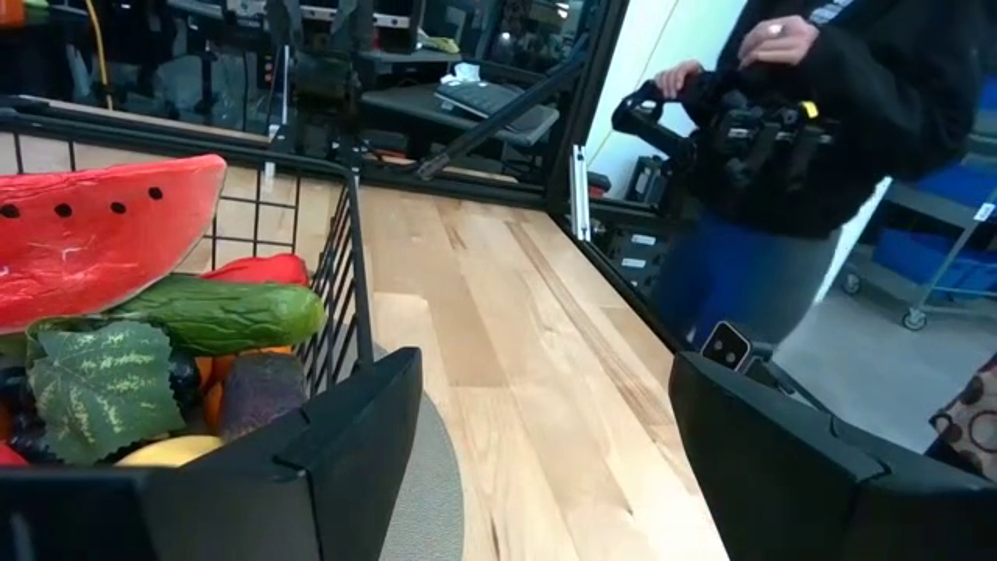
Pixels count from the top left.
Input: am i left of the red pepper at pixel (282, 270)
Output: nope
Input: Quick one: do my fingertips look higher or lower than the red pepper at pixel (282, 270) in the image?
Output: lower
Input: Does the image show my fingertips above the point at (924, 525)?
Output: yep
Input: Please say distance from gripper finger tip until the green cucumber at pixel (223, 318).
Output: 20.3 centimetres
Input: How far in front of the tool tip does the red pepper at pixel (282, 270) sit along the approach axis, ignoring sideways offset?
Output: 22.0 centimetres
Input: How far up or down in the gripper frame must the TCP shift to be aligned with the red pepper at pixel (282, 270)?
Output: down: 4.9 centimetres
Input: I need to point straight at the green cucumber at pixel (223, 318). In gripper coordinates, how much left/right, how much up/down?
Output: left: 14.9 centimetres; down: 4.5 centimetres
